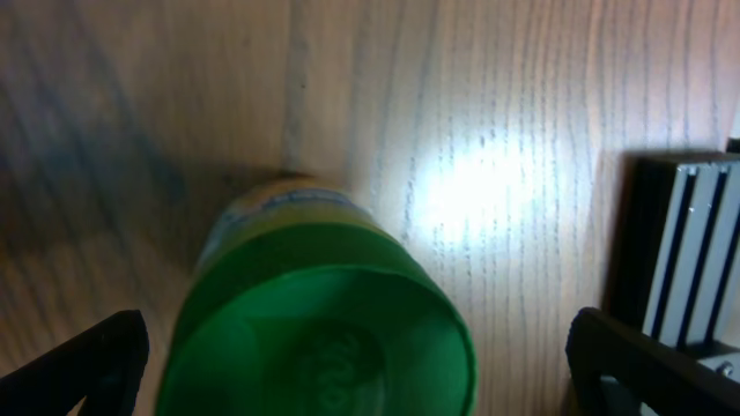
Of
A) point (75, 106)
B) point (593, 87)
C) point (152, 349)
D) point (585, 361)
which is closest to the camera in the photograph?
point (585, 361)

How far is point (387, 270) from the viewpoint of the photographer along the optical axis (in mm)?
67

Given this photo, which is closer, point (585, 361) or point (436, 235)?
point (585, 361)

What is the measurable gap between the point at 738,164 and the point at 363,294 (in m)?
0.210

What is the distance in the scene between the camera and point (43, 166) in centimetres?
12.3

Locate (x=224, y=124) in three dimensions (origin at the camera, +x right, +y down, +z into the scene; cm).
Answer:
(-5.1, -2.9, 13.3)

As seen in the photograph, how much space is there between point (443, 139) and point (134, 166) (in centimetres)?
11.6

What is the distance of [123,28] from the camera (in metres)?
0.119

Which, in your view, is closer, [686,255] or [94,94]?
[94,94]

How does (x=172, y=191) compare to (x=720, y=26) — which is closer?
(x=172, y=191)

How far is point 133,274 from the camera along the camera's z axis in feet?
0.455

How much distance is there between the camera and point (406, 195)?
6.21 inches

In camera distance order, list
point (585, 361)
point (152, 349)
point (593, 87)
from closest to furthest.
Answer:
point (585, 361) < point (152, 349) < point (593, 87)

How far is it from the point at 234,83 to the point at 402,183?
74mm

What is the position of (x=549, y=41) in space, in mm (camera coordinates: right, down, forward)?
(77, -70, 156)

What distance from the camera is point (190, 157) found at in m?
0.133

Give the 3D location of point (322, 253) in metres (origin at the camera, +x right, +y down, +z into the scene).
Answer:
(-0.008, 0.009, 0.069)

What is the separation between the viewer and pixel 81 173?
0.126 metres

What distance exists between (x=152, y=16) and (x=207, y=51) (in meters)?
0.019

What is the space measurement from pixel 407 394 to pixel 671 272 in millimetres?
182

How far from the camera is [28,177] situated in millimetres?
123

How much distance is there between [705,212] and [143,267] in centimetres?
25.1

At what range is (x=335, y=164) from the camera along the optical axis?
0.147 meters
